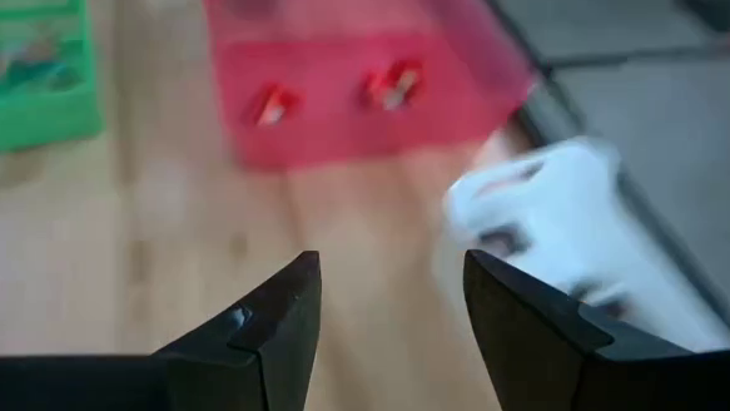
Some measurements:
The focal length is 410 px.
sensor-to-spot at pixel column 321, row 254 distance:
30.0 centimeters.
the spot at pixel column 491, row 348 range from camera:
9.1 centimeters.
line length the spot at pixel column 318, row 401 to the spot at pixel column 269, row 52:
32.1 centimeters.
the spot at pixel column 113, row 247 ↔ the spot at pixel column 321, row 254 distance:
14.3 centimeters.
